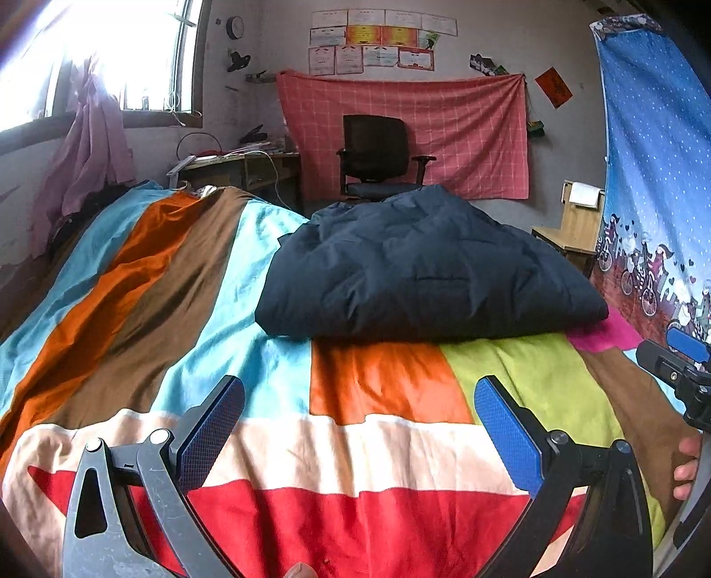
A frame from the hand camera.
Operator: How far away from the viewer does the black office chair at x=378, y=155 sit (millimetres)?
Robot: Depth: 1629 millimetres.
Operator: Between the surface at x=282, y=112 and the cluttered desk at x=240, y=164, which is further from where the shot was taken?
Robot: The surface at x=282, y=112, it's more distant.
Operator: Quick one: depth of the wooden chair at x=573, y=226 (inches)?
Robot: That's 46.0 inches.
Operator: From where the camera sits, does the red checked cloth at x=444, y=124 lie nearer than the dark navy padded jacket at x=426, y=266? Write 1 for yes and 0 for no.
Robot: 0
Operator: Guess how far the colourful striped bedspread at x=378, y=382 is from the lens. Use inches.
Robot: Roughly 11.7 inches.
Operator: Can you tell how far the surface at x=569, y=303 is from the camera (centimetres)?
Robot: I'd estimate 28.9 centimetres.
